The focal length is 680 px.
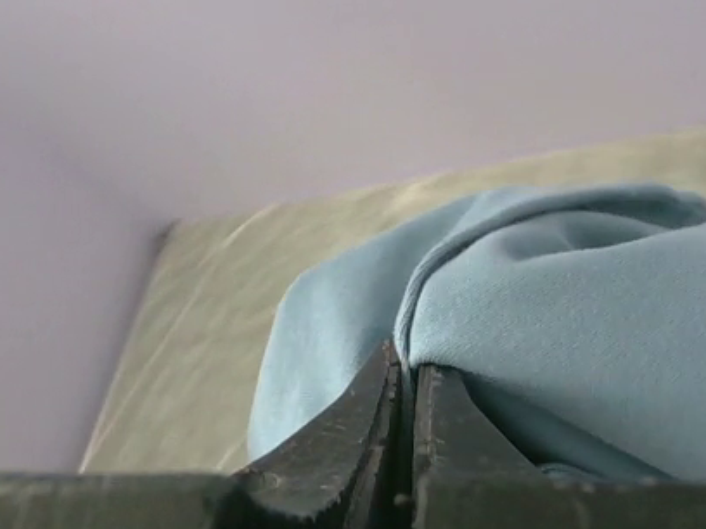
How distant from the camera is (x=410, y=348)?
13.0 centimetres

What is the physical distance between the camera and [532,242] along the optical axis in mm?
143

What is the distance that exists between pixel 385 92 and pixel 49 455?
652mm

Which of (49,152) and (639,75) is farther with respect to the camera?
(49,152)

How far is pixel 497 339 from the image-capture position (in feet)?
0.403

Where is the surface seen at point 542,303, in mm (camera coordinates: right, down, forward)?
(37, 8, 128)

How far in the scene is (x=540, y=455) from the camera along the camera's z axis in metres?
0.125

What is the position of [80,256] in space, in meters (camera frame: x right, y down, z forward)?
(-0.392, -0.011, 1.040)

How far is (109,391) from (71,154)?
1.083 ft

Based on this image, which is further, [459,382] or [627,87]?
[627,87]

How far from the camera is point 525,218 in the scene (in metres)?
0.151

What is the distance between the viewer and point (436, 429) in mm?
91

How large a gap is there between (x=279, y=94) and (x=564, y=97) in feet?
1.052

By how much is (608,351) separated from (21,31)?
825 mm

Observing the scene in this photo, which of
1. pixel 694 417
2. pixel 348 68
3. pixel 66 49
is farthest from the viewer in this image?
pixel 66 49

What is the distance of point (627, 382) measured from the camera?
0.120 metres

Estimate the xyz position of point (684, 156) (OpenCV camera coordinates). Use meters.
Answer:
(0.344, -0.113, 0.670)

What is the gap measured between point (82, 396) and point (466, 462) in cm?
101.5

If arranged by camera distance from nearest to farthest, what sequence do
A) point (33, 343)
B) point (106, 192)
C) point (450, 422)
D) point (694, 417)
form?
1. point (450, 422)
2. point (694, 417)
3. point (33, 343)
4. point (106, 192)

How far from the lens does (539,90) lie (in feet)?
2.329

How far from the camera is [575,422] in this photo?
0.397ft

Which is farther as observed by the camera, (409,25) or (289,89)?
(289,89)

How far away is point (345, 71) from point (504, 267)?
2.119ft
